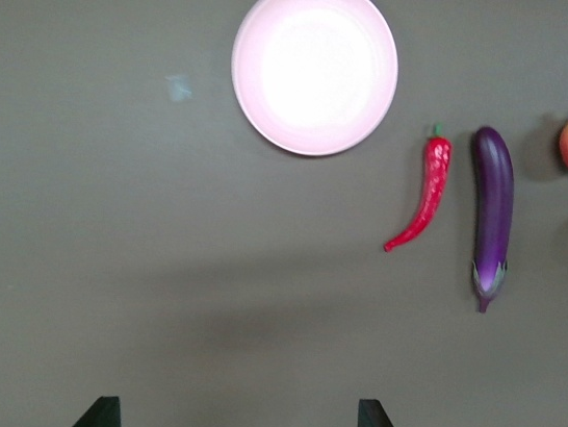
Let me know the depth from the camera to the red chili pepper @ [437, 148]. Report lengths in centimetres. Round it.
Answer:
50
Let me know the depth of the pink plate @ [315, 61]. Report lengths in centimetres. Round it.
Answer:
49
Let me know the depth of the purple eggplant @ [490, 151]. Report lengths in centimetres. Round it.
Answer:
50
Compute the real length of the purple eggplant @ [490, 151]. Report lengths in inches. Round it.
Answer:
9
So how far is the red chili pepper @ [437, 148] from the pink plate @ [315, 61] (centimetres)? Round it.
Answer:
19
